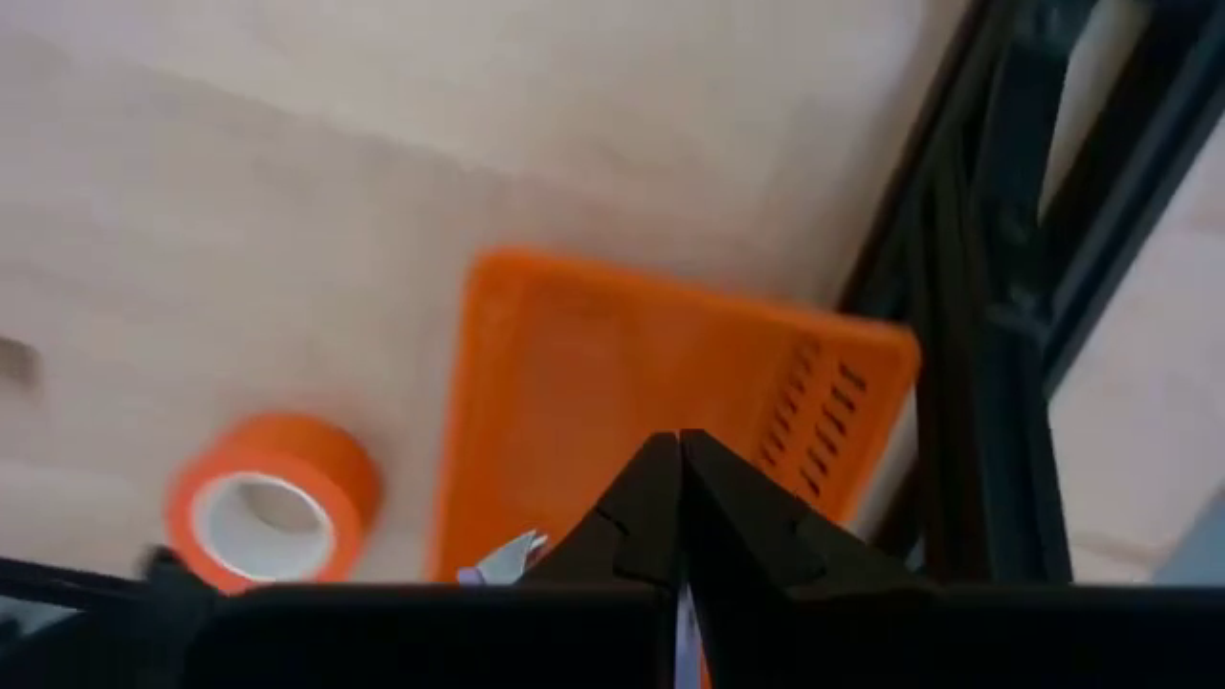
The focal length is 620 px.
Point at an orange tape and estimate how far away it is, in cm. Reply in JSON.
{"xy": [288, 450], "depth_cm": 21.1}
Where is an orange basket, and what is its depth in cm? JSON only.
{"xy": [609, 355], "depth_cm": 21.7}
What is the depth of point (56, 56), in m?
0.172
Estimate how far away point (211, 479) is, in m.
0.212
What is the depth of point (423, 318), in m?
0.210
